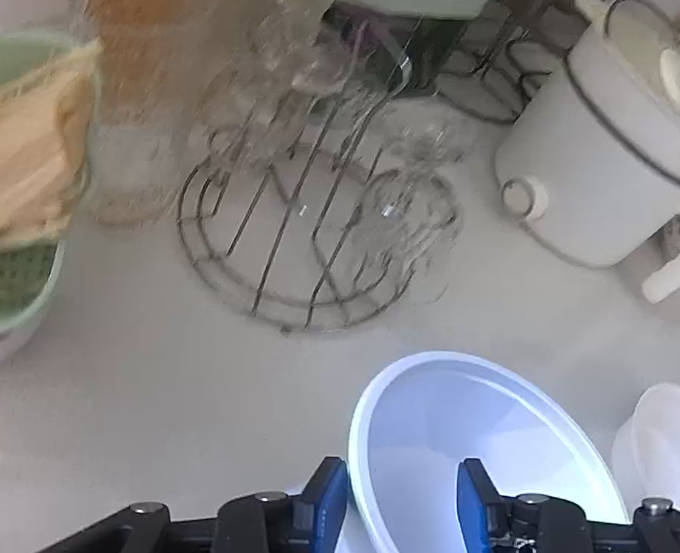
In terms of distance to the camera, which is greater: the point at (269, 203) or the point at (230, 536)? point at (269, 203)
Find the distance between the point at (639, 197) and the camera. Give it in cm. 40.3
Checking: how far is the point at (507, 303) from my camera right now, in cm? 42.4
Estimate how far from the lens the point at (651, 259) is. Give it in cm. 53.6
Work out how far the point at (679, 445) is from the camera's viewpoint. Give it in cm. 38.2
